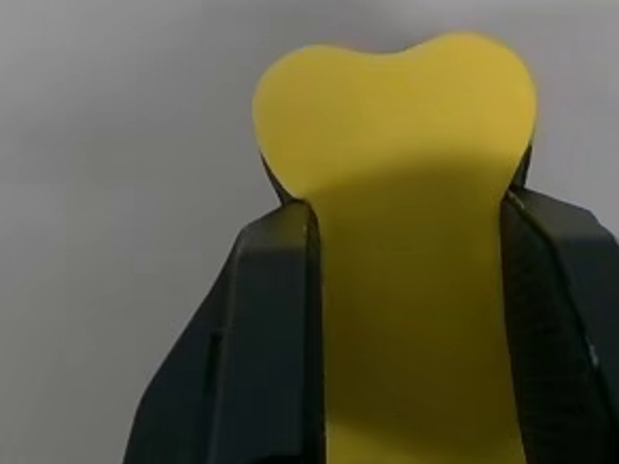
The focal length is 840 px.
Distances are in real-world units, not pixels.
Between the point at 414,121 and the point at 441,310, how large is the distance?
0.84 inches

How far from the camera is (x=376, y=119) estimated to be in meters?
0.095

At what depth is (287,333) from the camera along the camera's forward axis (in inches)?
2.73

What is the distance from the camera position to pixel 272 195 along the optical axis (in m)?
0.122

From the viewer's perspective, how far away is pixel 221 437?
0.208ft

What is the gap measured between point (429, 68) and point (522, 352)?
3.3 cm

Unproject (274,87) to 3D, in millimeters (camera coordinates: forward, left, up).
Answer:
(96, 4, 17)

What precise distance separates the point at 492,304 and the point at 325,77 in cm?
3.2

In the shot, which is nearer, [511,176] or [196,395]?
[196,395]

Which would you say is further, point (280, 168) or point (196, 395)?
point (280, 168)

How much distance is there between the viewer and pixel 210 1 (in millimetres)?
122

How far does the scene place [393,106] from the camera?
9.5 centimetres

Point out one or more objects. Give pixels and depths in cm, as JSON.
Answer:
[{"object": "eraser", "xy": [395, 172], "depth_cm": 9.4}]

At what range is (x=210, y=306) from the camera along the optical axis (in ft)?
0.249

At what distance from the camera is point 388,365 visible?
9.2cm

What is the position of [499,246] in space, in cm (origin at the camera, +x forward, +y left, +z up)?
(9.3, -2.1, -0.2)
